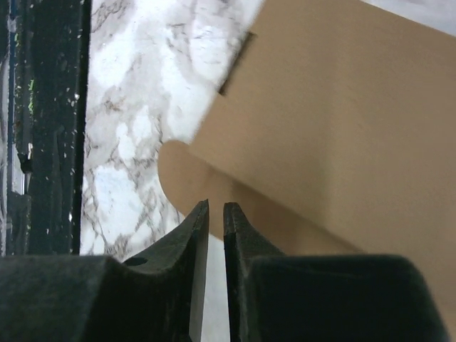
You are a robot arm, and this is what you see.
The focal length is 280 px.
<question>Quick check: fingertips to the cardboard near <333, 120>, along the approach axis, how far in centimetres?</question>
<answer>Roughly 0.9 cm.</answer>
<question>How far left or right should I steer the arm to line up with the cardboard near <333, 120> in centimetres?</question>
<answer>Roughly 5.0 cm to the right.</answer>
